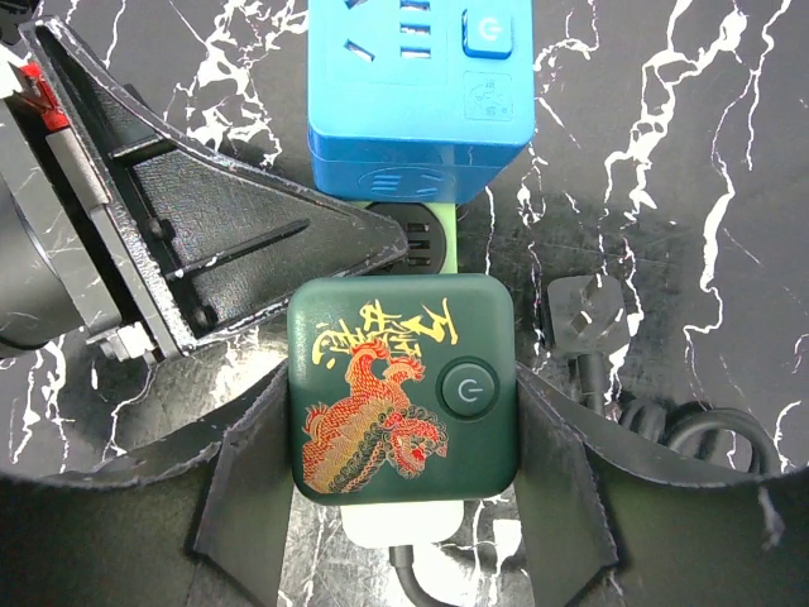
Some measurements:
Operator: In a horizontally flipped copy of this photo, which side would the dark green plug located at (379, 342) be on compared with the loose black plug located at (584, 316), left or right?
Robot: right
Operator: If both were the same real size, which would look bigger in the photo: the loose black plug located at (584, 316) or the dark green plug located at (379, 342)?
Robot: the dark green plug
Operator: To look directly at the loose black plug located at (584, 316), should a person facing the camera head-on turn left or right?
Robot: left
Operator: Suppose a radar at the camera lens pinged once. Would the echo off the loose black plug located at (584, 316) arrive before the echo off the dark green plug located at (379, 342)?
Robot: no
